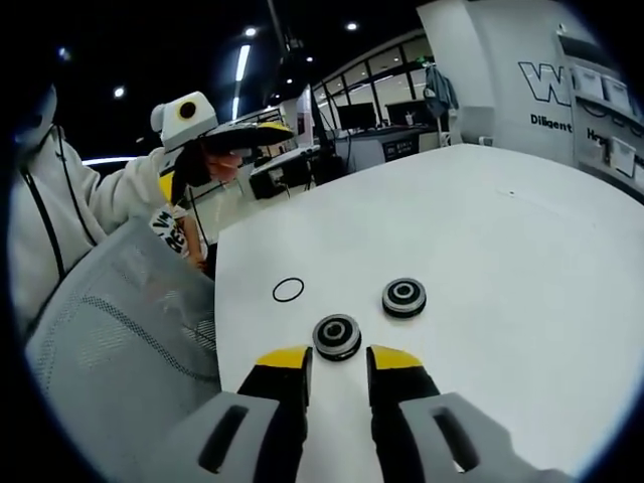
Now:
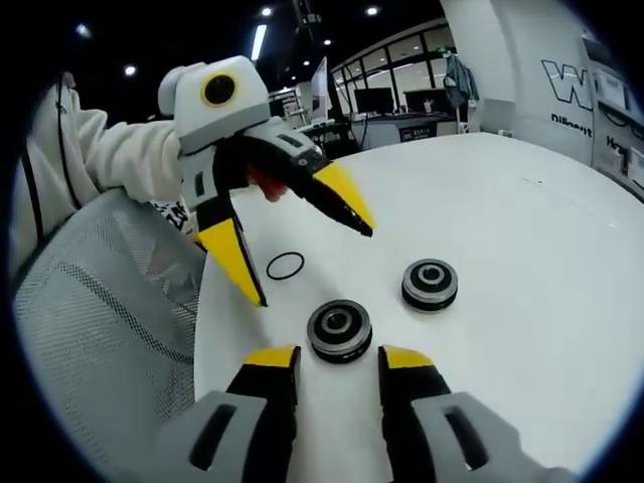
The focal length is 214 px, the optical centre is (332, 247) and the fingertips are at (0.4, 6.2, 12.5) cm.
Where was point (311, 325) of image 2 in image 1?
[315, 334]
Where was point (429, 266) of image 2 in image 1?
[402, 284]
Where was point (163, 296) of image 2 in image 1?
[182, 325]
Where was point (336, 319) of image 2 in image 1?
[334, 329]
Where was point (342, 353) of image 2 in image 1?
[339, 353]
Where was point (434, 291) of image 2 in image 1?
[406, 303]
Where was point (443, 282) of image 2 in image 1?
[413, 296]
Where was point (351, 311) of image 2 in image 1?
[344, 322]
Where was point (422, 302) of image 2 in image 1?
[397, 312]
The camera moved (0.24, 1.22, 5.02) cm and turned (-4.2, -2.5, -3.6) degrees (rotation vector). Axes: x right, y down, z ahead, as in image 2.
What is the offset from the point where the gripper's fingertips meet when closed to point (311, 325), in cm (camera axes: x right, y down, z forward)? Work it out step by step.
Same point in image 1: (315, 334)
Lens distortion: too large to triangulate
Estimated depth ≈ 13.2 cm
Right of the camera ≈ -1.3 cm
Down from the camera ≈ 5.1 cm
Offset = (right, down, depth) - fingertips = (-1.3, 5.1, 13.2) - (0.4, 6.2, 12.5) = (-1.7, -1.1, 0.7) cm
Is that point where the fingertips would close? maybe
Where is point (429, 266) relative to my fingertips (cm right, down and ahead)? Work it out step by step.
Same point in image 1: (402, 284)
Lens distortion: too large to triangulate
Estimated depth ≈ 14.7 cm
Right of the camera ≈ 7.2 cm
Down from the camera ≈ 1.4 cm
Offset = (right, down, depth) - fingertips = (7.2, 1.4, 14.7) - (0.4, 6.2, 12.5) = (6.8, -4.8, 2.2) cm
Is that point where the fingertips would close? no
